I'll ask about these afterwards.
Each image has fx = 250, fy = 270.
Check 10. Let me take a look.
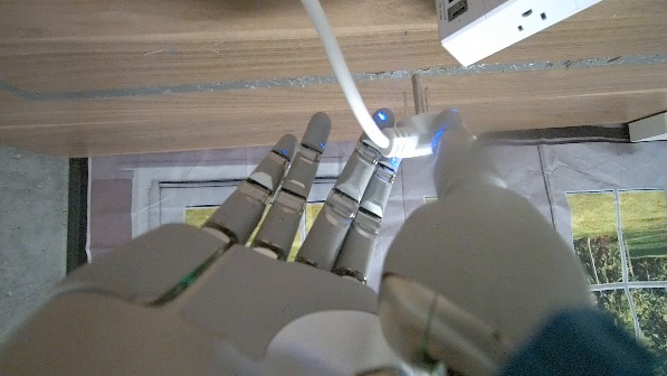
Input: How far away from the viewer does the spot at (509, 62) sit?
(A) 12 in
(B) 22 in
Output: A
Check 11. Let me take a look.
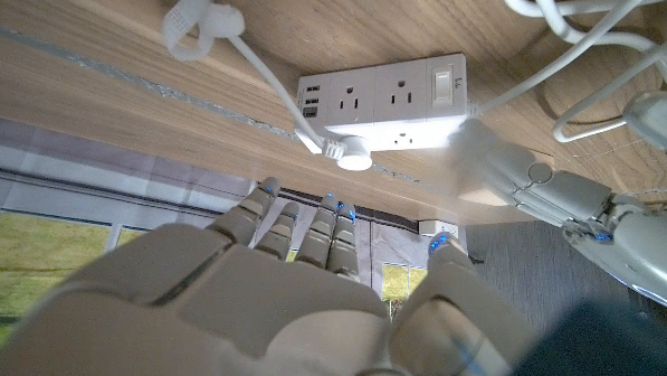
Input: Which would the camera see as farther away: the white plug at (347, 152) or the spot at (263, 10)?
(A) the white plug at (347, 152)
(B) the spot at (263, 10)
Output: A
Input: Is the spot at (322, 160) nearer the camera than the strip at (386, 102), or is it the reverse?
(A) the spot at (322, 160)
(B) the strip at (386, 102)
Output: B
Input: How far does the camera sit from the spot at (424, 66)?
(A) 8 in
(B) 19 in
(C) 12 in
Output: A
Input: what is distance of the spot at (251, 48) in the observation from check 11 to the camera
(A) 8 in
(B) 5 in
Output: A
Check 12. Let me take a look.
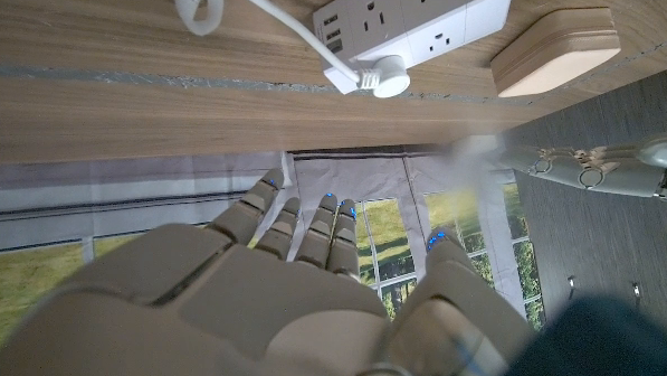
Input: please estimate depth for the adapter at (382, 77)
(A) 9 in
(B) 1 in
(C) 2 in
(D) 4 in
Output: A
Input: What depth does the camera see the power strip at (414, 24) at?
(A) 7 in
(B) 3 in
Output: A
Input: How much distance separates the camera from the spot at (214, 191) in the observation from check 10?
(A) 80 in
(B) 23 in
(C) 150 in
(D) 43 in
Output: B
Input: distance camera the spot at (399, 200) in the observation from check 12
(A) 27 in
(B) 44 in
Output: A
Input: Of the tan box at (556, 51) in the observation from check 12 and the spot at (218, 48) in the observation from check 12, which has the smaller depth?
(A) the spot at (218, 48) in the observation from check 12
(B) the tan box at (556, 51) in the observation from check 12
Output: A
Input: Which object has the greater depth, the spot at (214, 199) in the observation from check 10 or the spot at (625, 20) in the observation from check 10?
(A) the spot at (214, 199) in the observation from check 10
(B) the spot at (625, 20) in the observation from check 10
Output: A
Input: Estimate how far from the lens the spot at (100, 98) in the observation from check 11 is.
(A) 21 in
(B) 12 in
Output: B
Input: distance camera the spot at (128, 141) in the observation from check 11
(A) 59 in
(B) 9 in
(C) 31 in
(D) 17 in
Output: D
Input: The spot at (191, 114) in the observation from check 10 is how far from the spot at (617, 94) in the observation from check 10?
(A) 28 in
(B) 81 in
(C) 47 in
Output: A
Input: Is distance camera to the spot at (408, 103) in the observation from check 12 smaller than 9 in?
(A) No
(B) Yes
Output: A
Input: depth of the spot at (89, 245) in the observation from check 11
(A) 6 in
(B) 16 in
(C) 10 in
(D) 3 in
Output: B
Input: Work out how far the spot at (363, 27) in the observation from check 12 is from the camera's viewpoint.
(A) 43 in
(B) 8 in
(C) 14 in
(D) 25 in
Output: B
